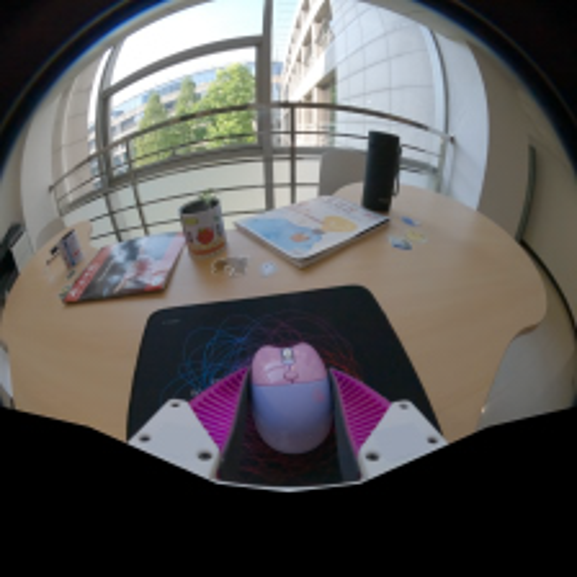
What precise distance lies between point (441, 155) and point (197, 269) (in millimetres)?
2107

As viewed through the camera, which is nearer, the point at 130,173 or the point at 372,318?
the point at 372,318

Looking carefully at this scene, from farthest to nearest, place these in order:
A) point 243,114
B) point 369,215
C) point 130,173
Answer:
point 130,173, point 243,114, point 369,215

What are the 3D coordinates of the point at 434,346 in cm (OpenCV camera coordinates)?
(17.4, 7.0, 22.2)

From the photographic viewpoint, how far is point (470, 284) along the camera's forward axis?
0.309m

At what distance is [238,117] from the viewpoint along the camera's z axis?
1.237m

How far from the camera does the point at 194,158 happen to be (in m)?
1.413

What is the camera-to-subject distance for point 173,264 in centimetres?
34.6

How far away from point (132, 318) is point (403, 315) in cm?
36.6

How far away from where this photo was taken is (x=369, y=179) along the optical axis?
1.594ft

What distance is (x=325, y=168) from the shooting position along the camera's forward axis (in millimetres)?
1113

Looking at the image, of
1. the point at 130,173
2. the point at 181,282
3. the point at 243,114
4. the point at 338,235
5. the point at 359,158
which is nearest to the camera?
the point at 181,282

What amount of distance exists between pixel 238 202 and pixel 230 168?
28.9 centimetres

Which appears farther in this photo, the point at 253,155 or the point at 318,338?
the point at 253,155

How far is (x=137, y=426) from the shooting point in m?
0.147

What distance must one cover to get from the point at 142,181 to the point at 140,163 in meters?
0.168

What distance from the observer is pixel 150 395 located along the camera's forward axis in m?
0.177

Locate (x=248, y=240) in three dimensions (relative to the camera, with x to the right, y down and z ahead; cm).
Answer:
(-7.4, -8.6, 40.6)

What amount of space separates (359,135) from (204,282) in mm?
1655

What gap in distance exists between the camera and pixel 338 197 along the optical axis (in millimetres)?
573

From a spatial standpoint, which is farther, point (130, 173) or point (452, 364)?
point (130, 173)

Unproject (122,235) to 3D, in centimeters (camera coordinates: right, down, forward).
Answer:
(-163.3, -51.0, 171.1)

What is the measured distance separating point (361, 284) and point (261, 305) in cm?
14.4
